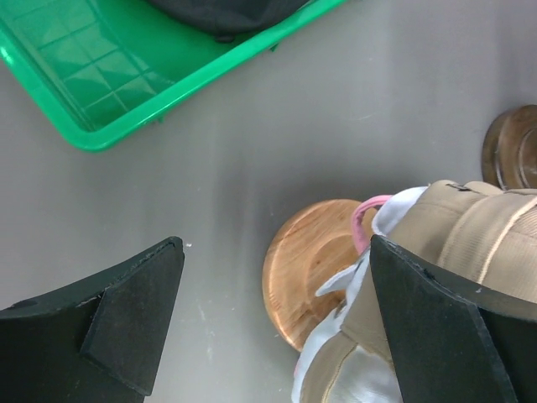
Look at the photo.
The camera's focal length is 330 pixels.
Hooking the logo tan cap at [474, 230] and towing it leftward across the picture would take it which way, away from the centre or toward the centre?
toward the centre
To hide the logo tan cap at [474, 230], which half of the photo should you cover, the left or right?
right
